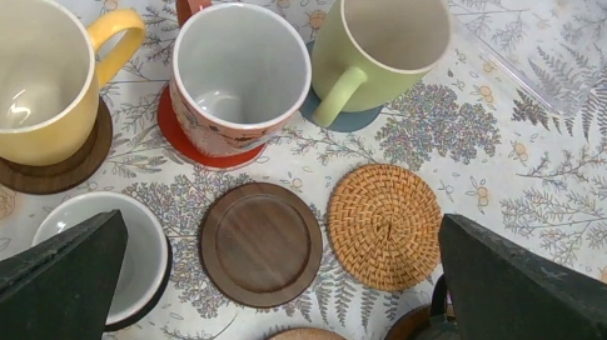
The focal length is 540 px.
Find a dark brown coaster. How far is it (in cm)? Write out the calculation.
Pixel: (263, 244)
Opposite edges: (225, 192), (296, 298)
Size in pixels = sqrt((296 - 225)^2 + (298 - 192)^2) = 128 px
Physical size: about 9.1 cm
Distance from the camera = focal length * physical size / size in pixels = 540 * 9.1 / 128 = 38.4 cm
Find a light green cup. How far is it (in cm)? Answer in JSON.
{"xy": [379, 28], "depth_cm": 41.8}
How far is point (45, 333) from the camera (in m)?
0.100
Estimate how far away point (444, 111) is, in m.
0.468
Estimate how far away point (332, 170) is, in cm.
42.4
